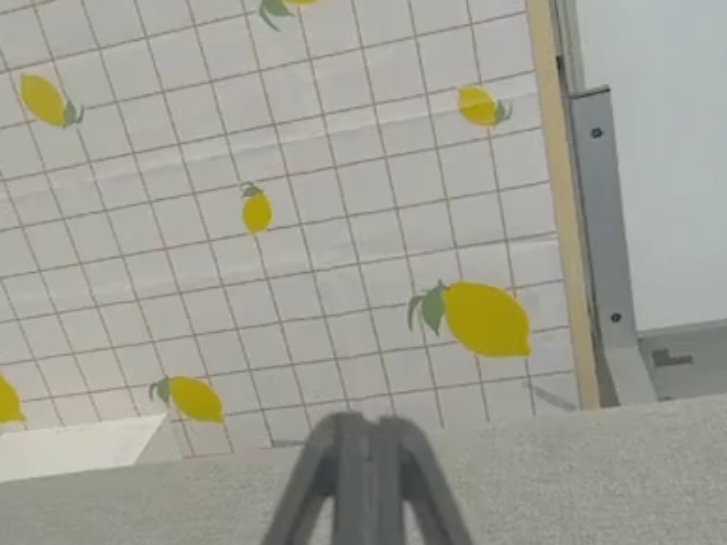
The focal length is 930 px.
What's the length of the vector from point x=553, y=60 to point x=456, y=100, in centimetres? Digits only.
9.2

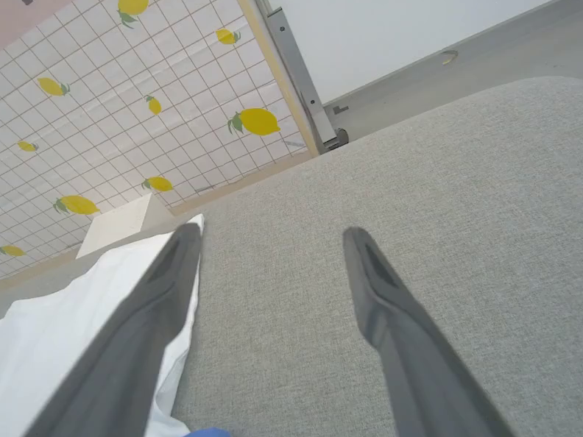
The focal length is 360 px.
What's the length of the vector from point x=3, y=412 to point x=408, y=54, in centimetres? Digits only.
112.8

